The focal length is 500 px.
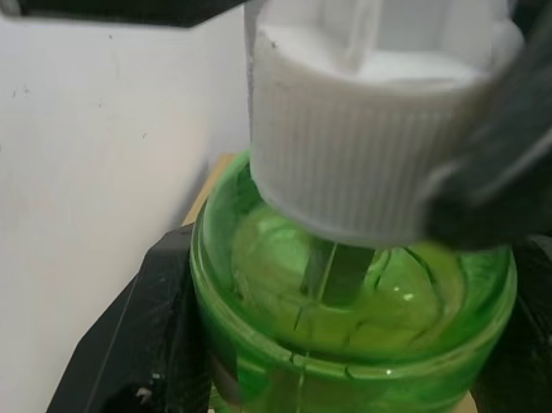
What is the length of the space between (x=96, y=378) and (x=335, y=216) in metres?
0.033

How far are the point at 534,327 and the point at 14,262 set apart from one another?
1.008ft

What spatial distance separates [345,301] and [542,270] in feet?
0.099

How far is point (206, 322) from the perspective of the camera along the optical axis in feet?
0.214

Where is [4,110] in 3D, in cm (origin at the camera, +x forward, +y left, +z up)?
(28.7, 15.7, 5.5)

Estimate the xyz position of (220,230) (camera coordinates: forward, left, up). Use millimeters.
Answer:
(66, 7, -3)

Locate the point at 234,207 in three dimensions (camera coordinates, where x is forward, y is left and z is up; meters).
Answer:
(0.066, 0.006, 0.000)

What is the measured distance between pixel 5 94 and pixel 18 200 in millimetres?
63

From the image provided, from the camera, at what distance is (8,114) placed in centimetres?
29.0

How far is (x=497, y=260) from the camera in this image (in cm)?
6.4

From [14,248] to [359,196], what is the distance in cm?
30.1

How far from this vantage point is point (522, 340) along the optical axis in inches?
2.48

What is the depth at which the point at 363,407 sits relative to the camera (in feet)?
0.200

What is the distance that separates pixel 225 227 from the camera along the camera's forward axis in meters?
0.065

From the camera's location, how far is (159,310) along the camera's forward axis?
0.062m

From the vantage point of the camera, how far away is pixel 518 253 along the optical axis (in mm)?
71

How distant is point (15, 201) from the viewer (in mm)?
300
